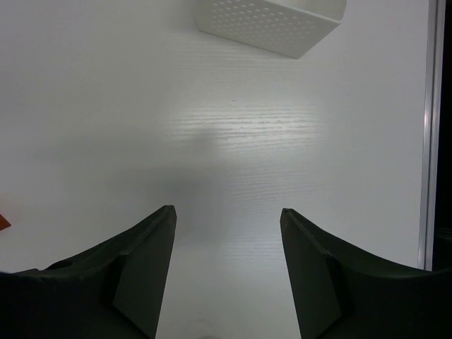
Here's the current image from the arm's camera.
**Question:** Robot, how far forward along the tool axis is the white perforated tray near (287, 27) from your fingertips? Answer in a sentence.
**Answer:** The white perforated tray near (287, 27) is 6.8 inches ahead.

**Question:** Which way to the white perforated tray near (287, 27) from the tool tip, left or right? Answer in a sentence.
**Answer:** It's right for the white perforated tray near (287, 27).

